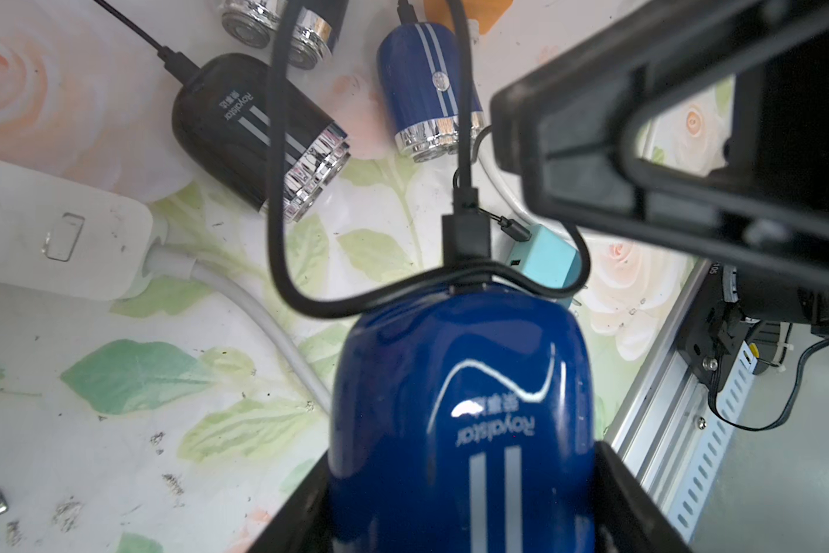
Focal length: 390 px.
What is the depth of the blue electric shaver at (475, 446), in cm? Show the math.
Physical size ≈ 5.0 cm
Endpoints: (331, 448), (594, 446)
Size in pixels = √((594 − 331)² + (448 − 446)²) = 263 px
Distance from the camera = focal length × physical size ÷ size in pixels = 390 × 5.0 ÷ 263 = 7.4 cm
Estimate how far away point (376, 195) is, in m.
0.231
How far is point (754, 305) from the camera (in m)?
0.355
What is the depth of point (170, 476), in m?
0.181
